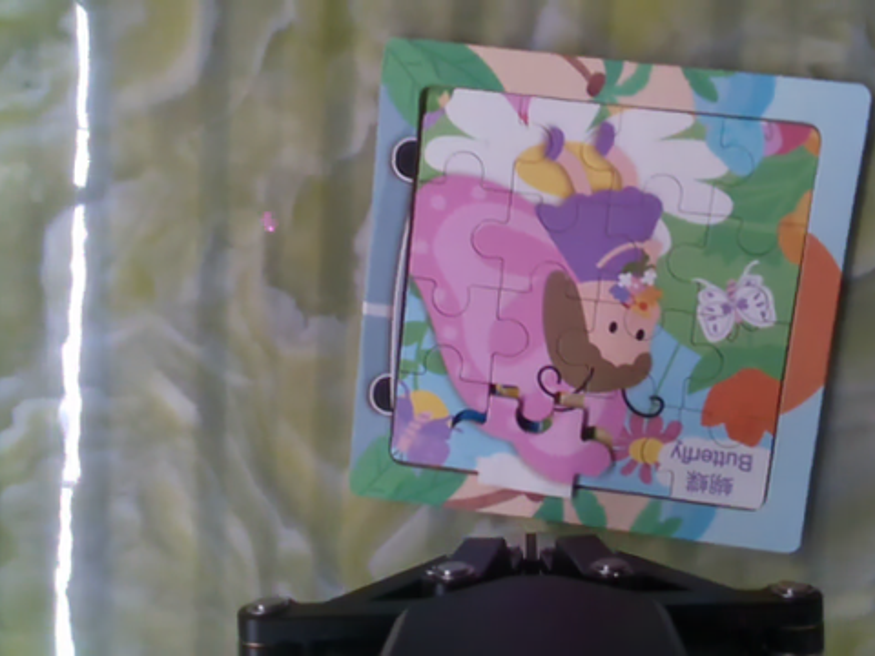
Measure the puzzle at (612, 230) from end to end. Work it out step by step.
Physical size ~ 14.6 cm
Opposite edges: (583, 522), (629, 65)
Size in the image = sqrt((629 - 583)**2 + (522 - 65)**2) = 459 px
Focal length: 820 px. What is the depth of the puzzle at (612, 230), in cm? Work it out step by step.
Distance from the camera = focal length * physical size / size in the image = 820 * 14.6 / 459 = 26.1 cm
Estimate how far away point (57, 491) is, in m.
0.29
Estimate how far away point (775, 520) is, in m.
0.27
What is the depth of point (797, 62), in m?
0.25
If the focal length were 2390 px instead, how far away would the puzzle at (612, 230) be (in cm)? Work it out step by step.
Distance from the camera = focal length * physical size / size in the image = 2390 * 14.6 / 459 = 76.0 cm
